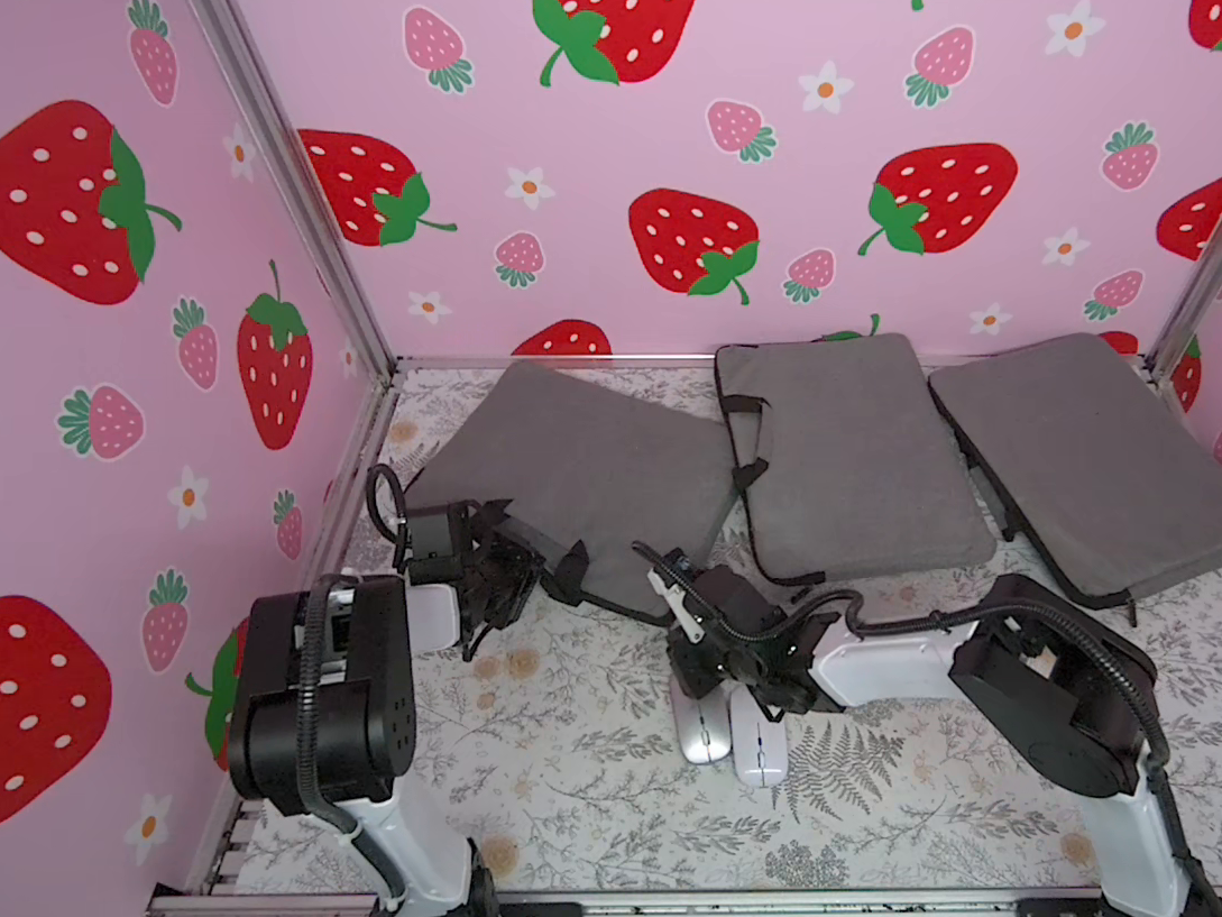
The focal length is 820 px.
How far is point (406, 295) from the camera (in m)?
1.18
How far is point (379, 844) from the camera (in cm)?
55.3
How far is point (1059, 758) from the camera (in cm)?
51.8
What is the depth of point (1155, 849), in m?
0.59
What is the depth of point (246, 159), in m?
0.94
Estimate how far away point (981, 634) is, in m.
0.56
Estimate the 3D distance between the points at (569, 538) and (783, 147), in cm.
54.7
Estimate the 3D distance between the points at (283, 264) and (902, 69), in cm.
78.0
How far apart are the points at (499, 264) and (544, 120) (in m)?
0.24
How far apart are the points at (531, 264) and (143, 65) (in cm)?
47.4
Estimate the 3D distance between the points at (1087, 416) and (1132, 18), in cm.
49.5
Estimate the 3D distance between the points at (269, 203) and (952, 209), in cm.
85.9
